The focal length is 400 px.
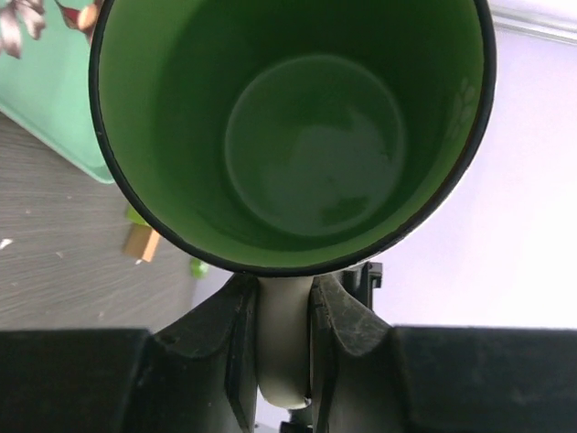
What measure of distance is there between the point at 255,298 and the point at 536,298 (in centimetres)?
83.2

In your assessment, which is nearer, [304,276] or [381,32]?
[304,276]

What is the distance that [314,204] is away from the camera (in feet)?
0.506

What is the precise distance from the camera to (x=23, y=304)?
30.8 cm

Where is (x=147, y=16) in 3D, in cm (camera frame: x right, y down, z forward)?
(-4.2, -5.9, 11.7)

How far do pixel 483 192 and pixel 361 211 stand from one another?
2.316 ft

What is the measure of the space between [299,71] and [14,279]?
10.62 inches

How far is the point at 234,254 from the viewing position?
0.345 feet

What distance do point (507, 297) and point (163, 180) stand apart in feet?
2.666

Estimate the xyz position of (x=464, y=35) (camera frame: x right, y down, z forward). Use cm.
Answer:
(4.5, -4.6, 10.0)

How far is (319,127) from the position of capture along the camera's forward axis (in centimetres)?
15.6

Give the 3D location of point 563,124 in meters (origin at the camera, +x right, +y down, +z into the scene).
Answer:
(0.527, -0.175, 0.749)

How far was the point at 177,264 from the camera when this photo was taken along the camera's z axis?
25.73 inches

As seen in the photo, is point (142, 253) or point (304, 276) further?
point (142, 253)

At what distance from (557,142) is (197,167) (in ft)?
2.712

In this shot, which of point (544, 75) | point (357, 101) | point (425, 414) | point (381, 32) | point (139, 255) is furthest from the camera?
point (544, 75)

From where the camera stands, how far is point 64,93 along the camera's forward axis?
28.9 cm

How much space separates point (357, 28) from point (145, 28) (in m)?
0.070

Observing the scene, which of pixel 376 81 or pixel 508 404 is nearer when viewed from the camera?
pixel 508 404

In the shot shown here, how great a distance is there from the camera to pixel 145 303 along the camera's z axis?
1.820 feet

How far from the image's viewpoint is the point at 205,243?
4.17 inches

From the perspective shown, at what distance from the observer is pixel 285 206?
157mm

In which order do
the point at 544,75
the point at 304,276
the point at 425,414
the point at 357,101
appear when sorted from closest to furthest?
the point at 425,414, the point at 304,276, the point at 357,101, the point at 544,75
